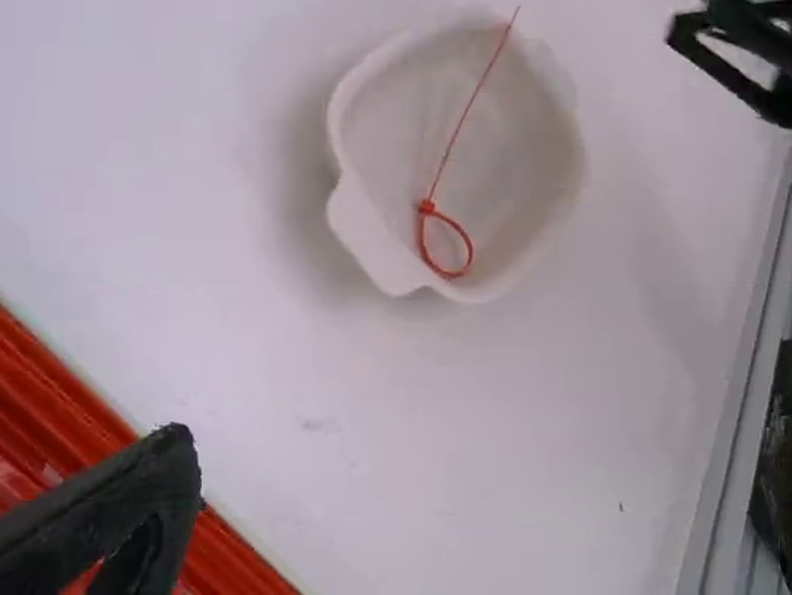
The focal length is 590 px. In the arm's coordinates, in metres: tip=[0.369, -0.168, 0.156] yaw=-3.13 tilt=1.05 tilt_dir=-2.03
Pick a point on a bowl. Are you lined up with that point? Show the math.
Bowl: at (350, 214)
Going straight down, the gripper lands at: (191, 486)
Offset right in the image ≈ 0.036 m
Offset up in the image ≈ 0.115 m
Image right, in the arm's axes = (cos(yaw), sin(yaw)) = (cos(-3.13), sin(-3.13)) = (-1.000, -0.012)
Image up, in the arm's axes = (-sin(yaw), cos(yaw)) = (0.012, -1.000)
Move = offset right * image right + offset up * image up = 0.036 * (-1.000, -0.012) + 0.115 * (0.012, -1.000) = (-0.035, -0.115) m
Goal = tip + move = (0.369, -0.168) + (-0.035, -0.115) = (0.334, -0.283) m
Distance to move = sqrt((-0.035)^2 + (-0.115)^2) = 0.120 m
Lined up (within 0.02 m)? 0.120 >= 0.02, so no
